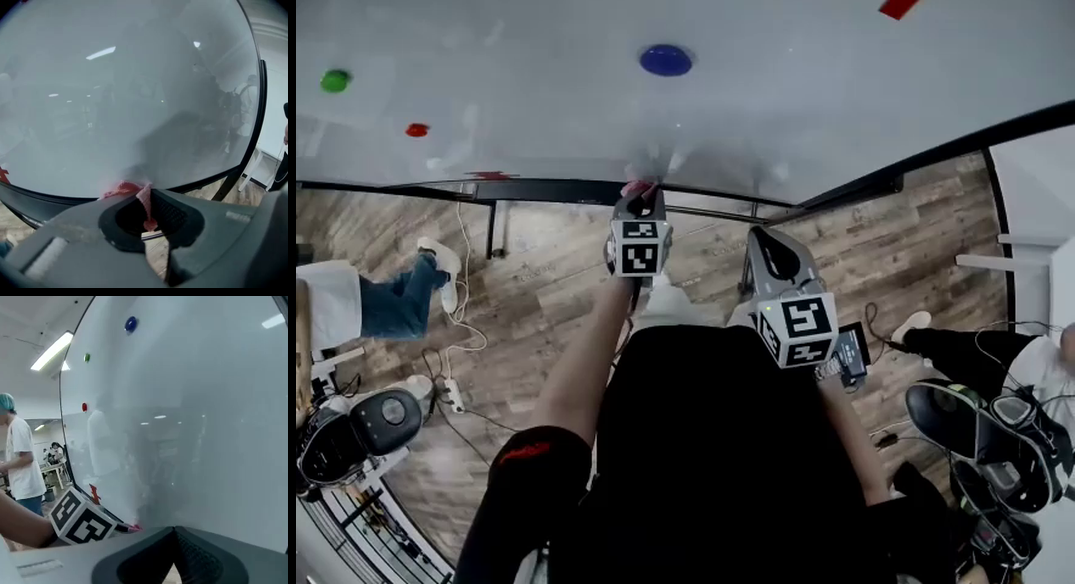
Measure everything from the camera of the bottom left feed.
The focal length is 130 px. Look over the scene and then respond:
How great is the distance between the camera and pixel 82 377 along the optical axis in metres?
0.47

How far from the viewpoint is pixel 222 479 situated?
0.13 meters

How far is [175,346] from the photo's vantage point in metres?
0.16

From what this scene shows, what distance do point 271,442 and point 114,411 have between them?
292 millimetres

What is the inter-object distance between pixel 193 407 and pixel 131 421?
0.13 m

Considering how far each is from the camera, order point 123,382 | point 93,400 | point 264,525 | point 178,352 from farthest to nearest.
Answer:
point 93,400 > point 123,382 > point 178,352 > point 264,525

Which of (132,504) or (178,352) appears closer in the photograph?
(178,352)

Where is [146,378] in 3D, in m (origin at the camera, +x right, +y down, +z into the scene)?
(0.001, -0.101, 0.208)

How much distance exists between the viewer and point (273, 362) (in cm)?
7.5

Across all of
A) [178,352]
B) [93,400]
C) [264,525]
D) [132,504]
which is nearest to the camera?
[264,525]

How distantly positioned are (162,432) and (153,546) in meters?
0.15

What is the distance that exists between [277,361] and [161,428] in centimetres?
16.4

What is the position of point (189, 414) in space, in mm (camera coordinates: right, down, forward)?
(56, -33, 155)

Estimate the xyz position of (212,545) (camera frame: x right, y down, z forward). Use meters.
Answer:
(0.038, 0.063, 0.053)

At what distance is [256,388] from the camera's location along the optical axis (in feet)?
0.30

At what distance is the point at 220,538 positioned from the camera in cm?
5.9

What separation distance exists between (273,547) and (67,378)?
1017mm

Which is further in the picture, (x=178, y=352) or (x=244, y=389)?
(x=178, y=352)

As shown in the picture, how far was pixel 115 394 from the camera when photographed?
289 millimetres

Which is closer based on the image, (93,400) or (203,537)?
(203,537)

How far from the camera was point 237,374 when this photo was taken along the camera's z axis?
0.343ft

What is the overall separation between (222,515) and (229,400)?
0.467ft

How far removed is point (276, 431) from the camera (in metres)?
0.08
